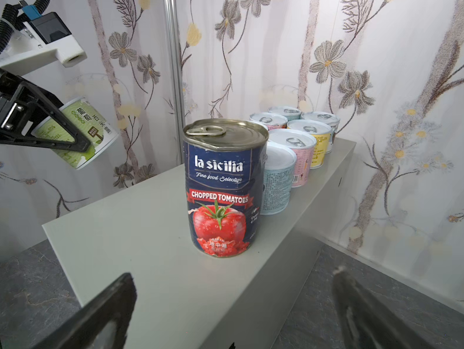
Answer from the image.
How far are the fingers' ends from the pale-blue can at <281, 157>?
174 mm
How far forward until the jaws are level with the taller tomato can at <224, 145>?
75 mm
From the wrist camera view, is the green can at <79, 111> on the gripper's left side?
Yes
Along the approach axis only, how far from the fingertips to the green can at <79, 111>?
197 mm
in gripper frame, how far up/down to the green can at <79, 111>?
Up 36 mm
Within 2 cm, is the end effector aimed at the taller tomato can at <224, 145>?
No
